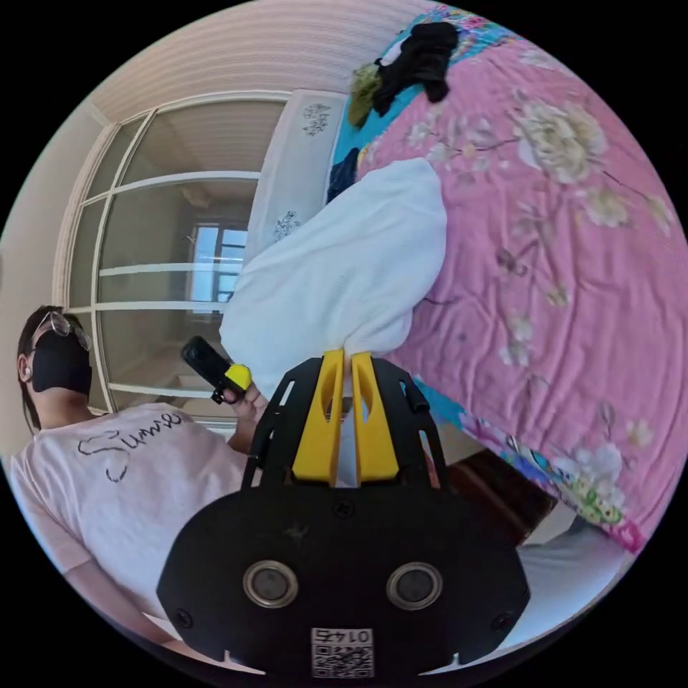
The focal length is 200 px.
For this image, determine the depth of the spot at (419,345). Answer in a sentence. The spot at (419,345) appears at a camera distance of 30.5 centimeters.
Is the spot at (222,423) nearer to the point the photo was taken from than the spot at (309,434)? No.
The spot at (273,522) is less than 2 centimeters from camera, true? No.
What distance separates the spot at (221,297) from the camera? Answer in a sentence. The photo places the spot at (221,297) at a depth of 108.2 centimeters.
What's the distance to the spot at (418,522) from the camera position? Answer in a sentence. The spot at (418,522) is at a depth of 4.0 centimeters.
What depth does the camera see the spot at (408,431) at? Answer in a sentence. The spot at (408,431) has a depth from the camera of 7.1 centimeters.
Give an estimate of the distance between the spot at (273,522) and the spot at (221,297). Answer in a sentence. The distance separating the spot at (273,522) and the spot at (221,297) is roughly 133.0 centimeters.
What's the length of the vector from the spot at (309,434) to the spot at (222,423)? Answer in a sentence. distance from the spot at (309,434) to the spot at (222,423) is roughly 159.2 centimeters
